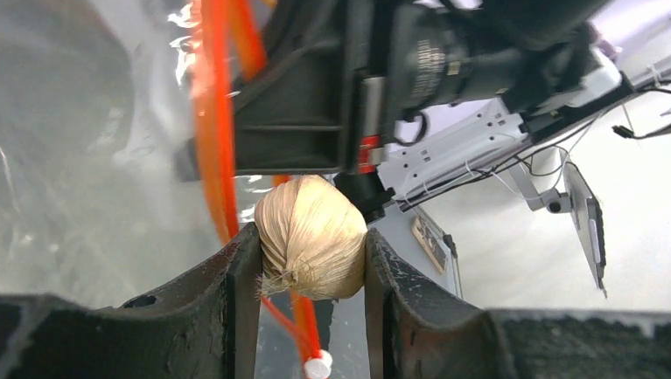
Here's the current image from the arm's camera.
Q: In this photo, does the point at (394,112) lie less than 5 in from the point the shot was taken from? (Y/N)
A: N
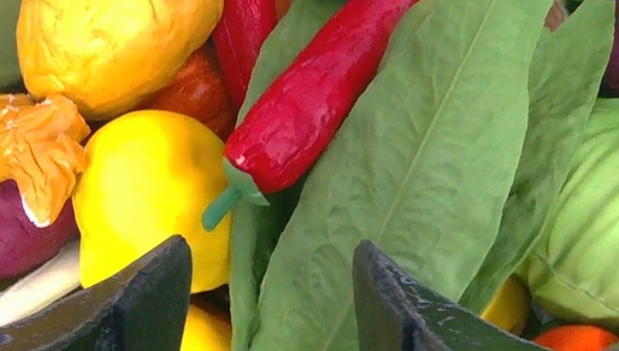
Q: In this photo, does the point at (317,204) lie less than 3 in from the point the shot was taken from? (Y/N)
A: N
